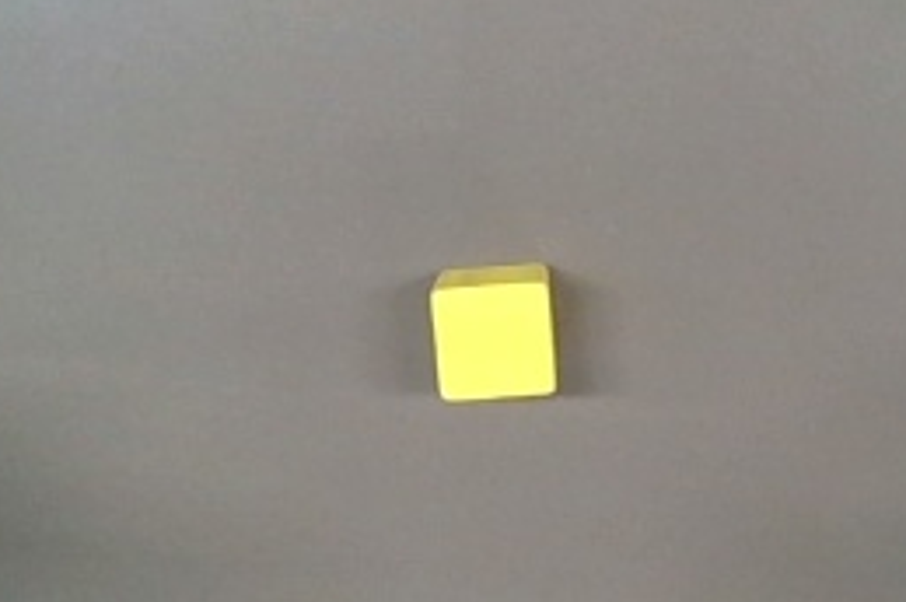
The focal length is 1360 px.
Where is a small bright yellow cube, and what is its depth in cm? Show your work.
Position in the image: (487, 316)
Opposite edges: (436, 336), (552, 329)
Apparent size = √((552 - 436)² + (336 - 329)²) = 116 px
True size ≈ 4.8 cm
Depth = focal length × true size / apparent size = 1360 × 4.8 / 116 = 56.3 cm
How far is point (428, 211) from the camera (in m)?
0.62
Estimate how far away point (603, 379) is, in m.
0.63
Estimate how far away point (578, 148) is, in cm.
61.0
